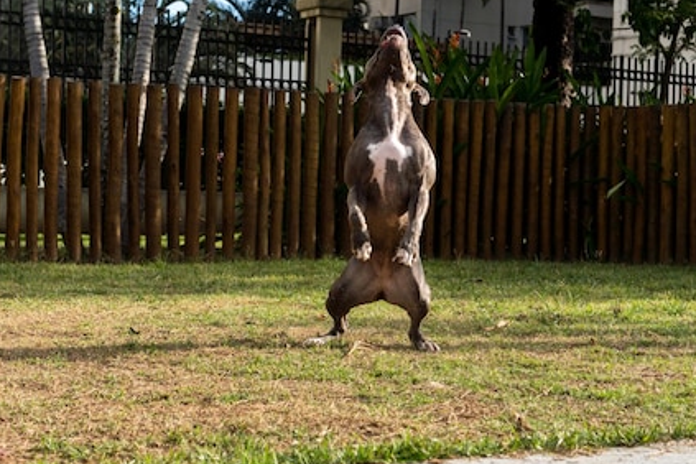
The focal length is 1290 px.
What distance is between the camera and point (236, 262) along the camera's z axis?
11420 mm

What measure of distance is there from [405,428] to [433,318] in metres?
3.26

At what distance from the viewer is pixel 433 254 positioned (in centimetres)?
1243

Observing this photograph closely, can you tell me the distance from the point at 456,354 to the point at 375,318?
1528 mm

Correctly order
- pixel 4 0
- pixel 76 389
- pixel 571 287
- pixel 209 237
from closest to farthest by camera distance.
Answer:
pixel 76 389
pixel 571 287
pixel 209 237
pixel 4 0

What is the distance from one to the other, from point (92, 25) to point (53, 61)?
780 mm

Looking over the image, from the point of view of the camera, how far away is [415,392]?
522 centimetres

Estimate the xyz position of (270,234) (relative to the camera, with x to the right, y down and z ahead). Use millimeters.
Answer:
(-721, 23, 11982)

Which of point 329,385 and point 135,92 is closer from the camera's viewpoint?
point 329,385

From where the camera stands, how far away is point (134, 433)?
442cm

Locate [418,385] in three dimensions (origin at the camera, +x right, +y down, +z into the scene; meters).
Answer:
(0.30, 0.64, 5.38)

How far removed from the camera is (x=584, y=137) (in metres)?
13.0

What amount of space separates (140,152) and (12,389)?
21.9 feet

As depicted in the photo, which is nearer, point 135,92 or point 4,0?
point 135,92

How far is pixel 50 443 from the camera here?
13.9 ft

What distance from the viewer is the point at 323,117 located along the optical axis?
12.4 meters

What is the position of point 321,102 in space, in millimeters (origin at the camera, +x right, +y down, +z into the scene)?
(-255, -1249, 12428)

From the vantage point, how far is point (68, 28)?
52.1 ft

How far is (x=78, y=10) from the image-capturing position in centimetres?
1676

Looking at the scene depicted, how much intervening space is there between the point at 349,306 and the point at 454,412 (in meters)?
1.82

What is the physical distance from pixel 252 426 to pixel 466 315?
141 inches

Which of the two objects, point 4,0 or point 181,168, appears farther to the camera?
point 4,0

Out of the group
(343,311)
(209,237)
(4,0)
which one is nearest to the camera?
(343,311)
